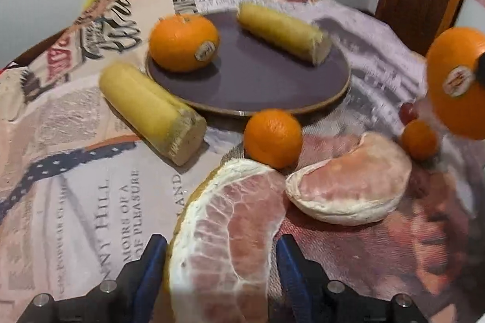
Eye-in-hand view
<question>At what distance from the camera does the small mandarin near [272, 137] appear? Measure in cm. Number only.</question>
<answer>13.4</answer>
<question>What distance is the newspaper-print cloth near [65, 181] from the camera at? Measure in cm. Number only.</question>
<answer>14.0</answer>
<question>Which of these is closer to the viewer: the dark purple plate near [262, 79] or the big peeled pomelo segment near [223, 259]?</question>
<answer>big peeled pomelo segment</answer>
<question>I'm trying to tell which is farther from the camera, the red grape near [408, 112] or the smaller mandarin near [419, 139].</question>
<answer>red grape</answer>
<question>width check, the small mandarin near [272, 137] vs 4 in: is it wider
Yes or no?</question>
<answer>no</answer>
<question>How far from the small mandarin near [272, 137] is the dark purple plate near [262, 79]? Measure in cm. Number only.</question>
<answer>9.2</answer>
